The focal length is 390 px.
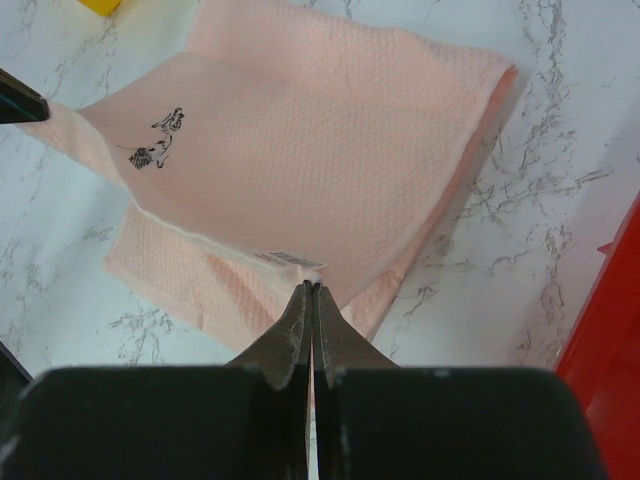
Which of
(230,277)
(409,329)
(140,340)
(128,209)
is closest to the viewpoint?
(409,329)

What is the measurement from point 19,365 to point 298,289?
389mm

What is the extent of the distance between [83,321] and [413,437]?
15.59 inches

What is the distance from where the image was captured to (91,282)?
1.169 ft

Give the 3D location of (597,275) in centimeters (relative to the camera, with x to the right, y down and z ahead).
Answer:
(14.4, 1.8, 19.9)

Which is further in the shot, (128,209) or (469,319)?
(128,209)

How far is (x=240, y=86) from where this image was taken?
0.307 metres

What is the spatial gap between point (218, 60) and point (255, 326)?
0.715ft

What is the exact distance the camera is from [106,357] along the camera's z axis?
1.104 feet

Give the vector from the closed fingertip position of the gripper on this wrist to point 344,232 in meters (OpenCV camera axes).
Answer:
(0.019, -0.026, 0.102)

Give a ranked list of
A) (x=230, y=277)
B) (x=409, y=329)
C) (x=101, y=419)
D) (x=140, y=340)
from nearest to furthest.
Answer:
(x=101, y=419), (x=409, y=329), (x=230, y=277), (x=140, y=340)

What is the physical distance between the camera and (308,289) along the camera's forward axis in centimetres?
13.9

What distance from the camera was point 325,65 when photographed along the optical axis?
280 mm

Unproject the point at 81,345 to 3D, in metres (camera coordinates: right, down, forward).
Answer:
(-0.214, 0.094, 0.350)

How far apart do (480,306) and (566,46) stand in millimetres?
164

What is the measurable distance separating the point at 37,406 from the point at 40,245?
1.454ft

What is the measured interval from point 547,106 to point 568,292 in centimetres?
11.0

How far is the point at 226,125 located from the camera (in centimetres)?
29.7

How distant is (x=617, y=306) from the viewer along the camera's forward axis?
141 millimetres

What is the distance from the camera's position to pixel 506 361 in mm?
220

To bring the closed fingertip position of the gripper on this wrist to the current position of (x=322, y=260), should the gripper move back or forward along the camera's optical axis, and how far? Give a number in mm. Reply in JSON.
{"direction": "forward", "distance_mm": 99}

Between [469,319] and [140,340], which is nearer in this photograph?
[469,319]

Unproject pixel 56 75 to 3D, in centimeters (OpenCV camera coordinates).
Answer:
(-28.6, -18.1, 42.2)

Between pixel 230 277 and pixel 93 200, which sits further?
pixel 93 200

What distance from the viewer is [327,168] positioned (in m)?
0.266

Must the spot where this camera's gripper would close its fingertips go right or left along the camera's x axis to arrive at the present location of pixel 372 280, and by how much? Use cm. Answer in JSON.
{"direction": "right", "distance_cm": 3.3}

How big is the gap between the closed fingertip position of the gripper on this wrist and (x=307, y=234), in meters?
0.112
